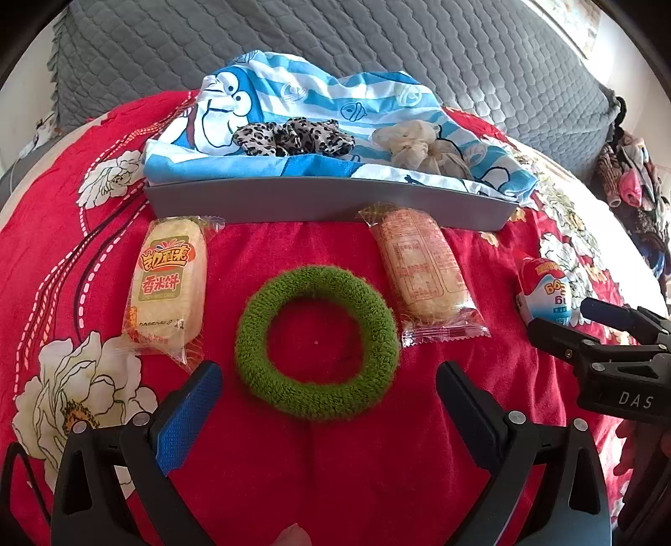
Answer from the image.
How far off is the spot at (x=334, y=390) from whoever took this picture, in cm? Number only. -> 10
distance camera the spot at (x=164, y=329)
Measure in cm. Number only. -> 10
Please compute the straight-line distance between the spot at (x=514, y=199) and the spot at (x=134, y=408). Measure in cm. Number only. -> 30
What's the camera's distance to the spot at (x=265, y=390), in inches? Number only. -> 4
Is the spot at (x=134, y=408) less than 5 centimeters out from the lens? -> Nope.
